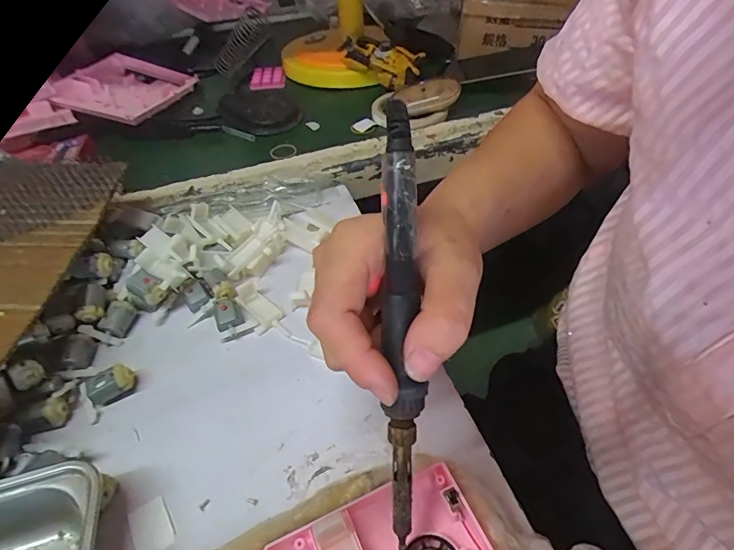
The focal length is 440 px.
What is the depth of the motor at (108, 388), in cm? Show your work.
Opposite edges: (87, 397), (135, 373)
Actual span ≈ 3.8 cm
Span in pixels = √((135 - 87)² + (397 - 373)²) = 54 px
Distance = focal length · actual span / span in pixels = 440 · 3.8 / 54 = 31.0 cm
